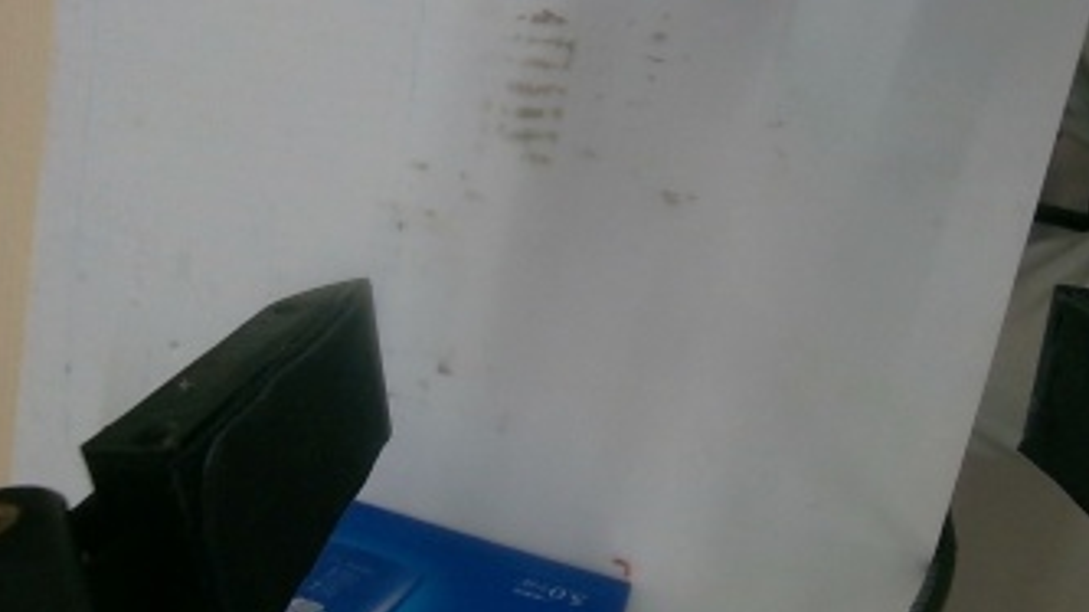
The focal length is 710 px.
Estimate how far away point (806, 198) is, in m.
0.333
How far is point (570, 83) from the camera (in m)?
0.342
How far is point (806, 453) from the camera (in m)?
0.346
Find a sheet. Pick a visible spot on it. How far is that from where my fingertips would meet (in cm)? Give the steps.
Where the fingertips would meet: pixel (695, 332), depth ≈ 11.4 cm
Sheet: pixel (760, 302), depth ≈ 34.1 cm
Forward = object depth - fingertip depth = 34.1 - 11.4 = 22.7 cm
Right of the fingertips ≈ 5.0 cm
Down from the fingertips ≈ 0.1 cm
Total distance = √(forward² + right² + down²) = √(22.7² + 5.0² + 0.1²) = 23.2 cm
